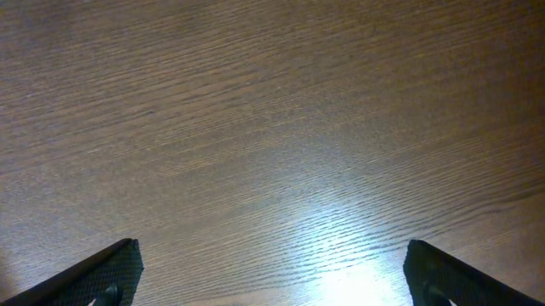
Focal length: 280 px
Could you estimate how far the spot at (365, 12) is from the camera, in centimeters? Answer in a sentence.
The depth of the spot at (365, 12) is 20.9 cm.

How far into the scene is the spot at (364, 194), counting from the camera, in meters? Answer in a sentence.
Seen from the camera, the spot at (364, 194) lies at a depth of 0.244 m.

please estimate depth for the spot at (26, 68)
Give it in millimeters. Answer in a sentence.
The distance between the lens and the spot at (26, 68) is 182 mm.

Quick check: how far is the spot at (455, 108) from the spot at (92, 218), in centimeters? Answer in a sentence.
The segment joining the spot at (455, 108) and the spot at (92, 218) has a length of 31.3 cm.

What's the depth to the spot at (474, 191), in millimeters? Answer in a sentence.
Looking through the camera, the spot at (474, 191) is about 263 mm away.

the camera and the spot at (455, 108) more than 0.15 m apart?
yep

